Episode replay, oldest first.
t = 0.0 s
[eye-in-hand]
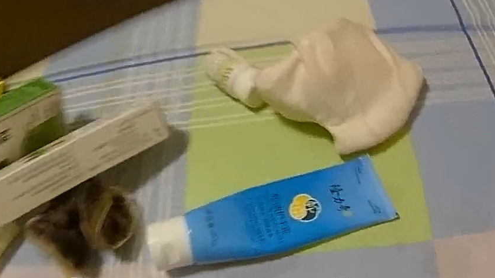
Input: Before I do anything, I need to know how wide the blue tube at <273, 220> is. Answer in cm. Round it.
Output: 4
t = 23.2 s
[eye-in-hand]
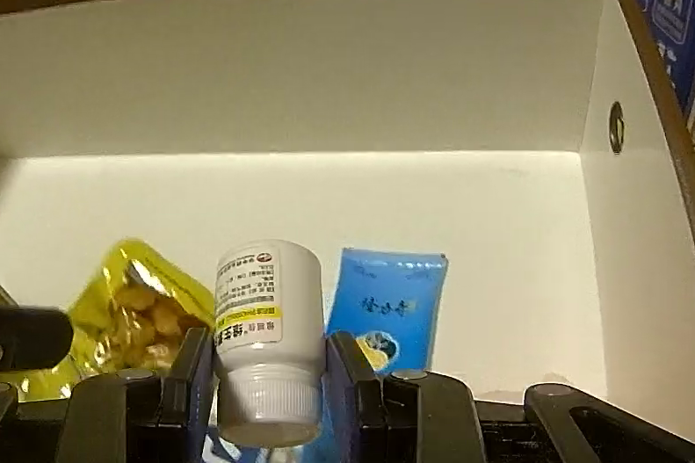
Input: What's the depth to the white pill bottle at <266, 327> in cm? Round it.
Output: 13
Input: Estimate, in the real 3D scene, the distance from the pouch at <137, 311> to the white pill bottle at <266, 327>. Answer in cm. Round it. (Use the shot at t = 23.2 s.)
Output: 15
